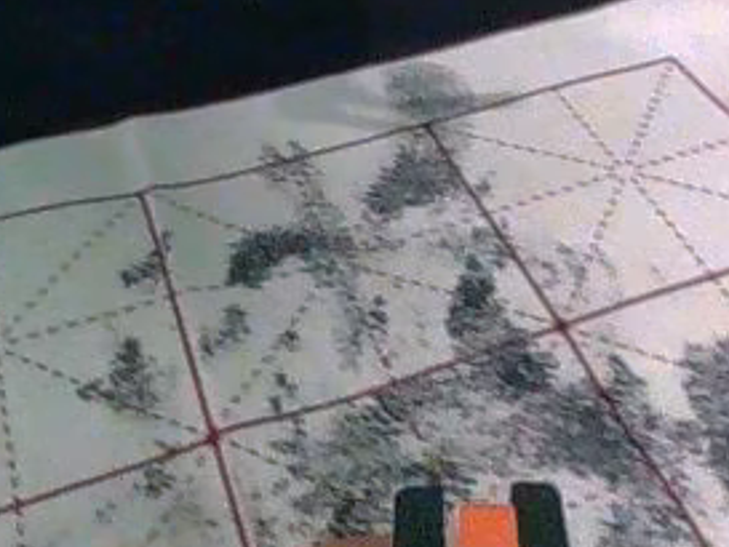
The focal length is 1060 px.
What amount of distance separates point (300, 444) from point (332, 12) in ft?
0.656

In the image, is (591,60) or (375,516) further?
(591,60)

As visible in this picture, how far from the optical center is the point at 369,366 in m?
0.287

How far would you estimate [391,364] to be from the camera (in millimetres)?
287

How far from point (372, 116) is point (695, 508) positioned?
0.174 meters

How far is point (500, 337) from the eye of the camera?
11.45 inches

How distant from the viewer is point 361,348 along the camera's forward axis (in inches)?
11.48

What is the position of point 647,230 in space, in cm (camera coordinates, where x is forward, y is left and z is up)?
(31.6, -8.6, 1.3)

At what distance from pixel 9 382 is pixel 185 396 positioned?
0.048m

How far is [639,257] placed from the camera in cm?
30.8

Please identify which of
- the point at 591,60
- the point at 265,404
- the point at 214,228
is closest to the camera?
the point at 265,404

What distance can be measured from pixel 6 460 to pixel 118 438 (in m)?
0.028

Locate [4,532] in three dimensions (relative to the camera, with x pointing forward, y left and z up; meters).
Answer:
(0.260, 0.085, -0.061)

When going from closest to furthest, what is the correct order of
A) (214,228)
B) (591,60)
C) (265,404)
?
1. (265,404)
2. (214,228)
3. (591,60)

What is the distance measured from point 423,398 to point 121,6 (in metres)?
0.226

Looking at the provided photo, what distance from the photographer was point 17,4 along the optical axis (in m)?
0.421

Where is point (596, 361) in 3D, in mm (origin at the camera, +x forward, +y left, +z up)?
(283, -63, -23)

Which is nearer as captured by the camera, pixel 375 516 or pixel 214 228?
pixel 375 516

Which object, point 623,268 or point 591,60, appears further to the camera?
point 591,60

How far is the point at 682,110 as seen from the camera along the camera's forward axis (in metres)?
0.355

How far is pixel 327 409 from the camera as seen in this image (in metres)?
0.278

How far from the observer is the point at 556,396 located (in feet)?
0.905

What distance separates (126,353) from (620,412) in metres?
0.134
